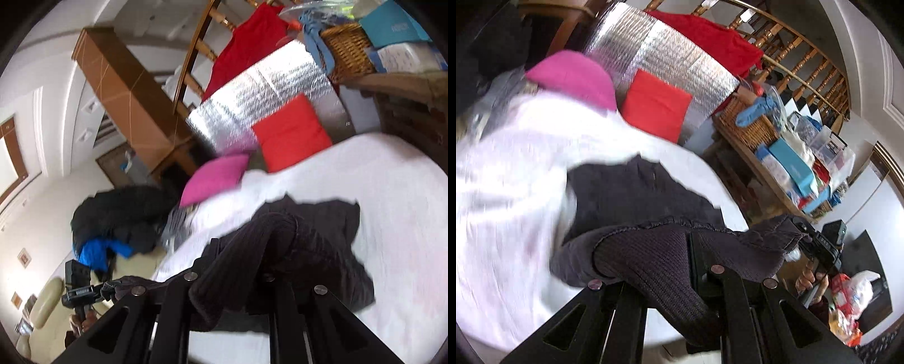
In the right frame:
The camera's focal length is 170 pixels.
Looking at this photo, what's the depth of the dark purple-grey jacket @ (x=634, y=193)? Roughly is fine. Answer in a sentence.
I'd estimate 45 cm.

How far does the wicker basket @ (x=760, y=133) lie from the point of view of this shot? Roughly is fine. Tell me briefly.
87 cm from the camera.

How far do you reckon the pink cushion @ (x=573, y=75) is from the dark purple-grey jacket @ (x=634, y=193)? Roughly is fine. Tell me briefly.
Best guess: 48 cm.

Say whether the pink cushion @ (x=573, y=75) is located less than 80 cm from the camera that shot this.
Yes

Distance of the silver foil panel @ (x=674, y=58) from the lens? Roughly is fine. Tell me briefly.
Depth: 80 cm.

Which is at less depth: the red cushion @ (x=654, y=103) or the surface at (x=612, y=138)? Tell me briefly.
Looks like the surface at (x=612, y=138).

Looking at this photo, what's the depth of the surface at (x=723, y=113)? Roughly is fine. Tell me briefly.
101 cm.

